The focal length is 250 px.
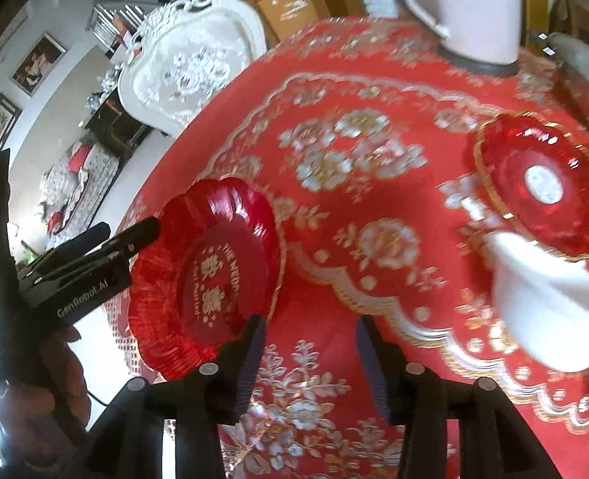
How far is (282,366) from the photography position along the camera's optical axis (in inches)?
7.69

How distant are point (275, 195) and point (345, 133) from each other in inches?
4.21

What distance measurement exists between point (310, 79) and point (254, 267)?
0.307 metres

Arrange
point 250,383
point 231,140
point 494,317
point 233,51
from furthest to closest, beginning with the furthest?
point 233,51, point 231,140, point 494,317, point 250,383

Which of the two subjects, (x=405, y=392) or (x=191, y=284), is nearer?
(x=405, y=392)

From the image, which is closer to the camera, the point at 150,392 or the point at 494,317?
the point at 150,392

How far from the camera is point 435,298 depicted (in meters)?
0.167

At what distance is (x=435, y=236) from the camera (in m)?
0.186

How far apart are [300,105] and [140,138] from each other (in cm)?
329.6

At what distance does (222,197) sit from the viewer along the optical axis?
25.1 cm

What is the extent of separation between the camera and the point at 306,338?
19.7cm

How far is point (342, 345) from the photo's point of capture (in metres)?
0.183

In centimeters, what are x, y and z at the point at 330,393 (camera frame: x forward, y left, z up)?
(17.1, -2.7, -12.0)

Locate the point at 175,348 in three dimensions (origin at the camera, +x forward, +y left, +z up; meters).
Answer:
(0.222, 0.123, -0.108)

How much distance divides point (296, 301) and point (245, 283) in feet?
0.184

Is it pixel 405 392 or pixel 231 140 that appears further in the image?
pixel 231 140

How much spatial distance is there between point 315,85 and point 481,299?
352 millimetres

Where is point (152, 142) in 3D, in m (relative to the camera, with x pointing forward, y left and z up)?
(2.495, 1.676, 1.158)

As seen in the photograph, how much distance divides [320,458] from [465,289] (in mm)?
181

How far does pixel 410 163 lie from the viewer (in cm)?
22.0

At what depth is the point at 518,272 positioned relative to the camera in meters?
0.113

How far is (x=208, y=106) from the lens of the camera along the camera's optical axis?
17.88 inches

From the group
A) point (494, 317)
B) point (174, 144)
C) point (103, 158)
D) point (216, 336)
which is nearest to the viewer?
point (494, 317)
